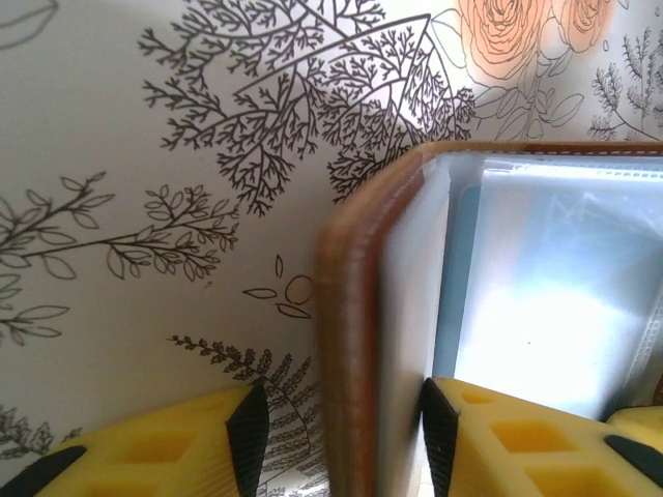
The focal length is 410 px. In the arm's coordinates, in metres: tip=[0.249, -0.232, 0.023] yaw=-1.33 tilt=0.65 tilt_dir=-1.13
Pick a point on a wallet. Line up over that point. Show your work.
Wallet: pixel (495, 266)
Where the gripper would land: (318, 375)
Offset right in the image ≈ 0.044 m
Offset up in the image ≈ 0.024 m
Image right, in the arm's axes = (cos(yaw), sin(yaw)) = (cos(-1.33), sin(-1.33)) = (0.238, -0.971)
Image up, in the arm's axes = (-sin(yaw), cos(yaw)) = (0.971, 0.238)
Move = offset right × image right + offset up × image up = 0.044 × (0.238, -0.971) + 0.024 × (0.971, 0.238) = (0.034, -0.037) m
New position = tip + move = (0.249, -0.232) + (0.034, -0.037) = (0.283, -0.269) m
Distance to move = √(0.034² + (-0.037)²) = 0.050 m
Lined up to begin with (within 0.02 m)? 0.050 ≥ 0.02, so no
